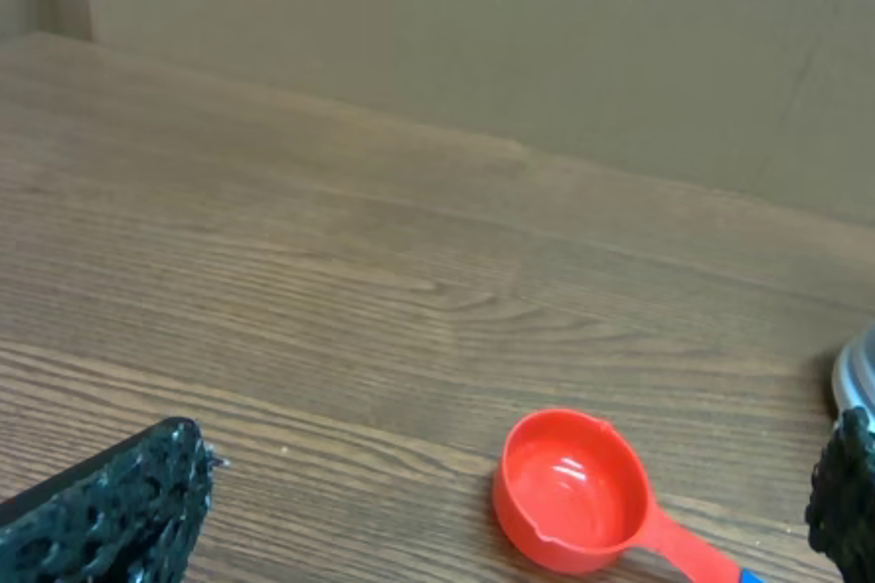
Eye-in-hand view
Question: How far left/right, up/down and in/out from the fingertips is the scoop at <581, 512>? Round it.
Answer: 2 cm right; 15 cm down; 12 cm forward

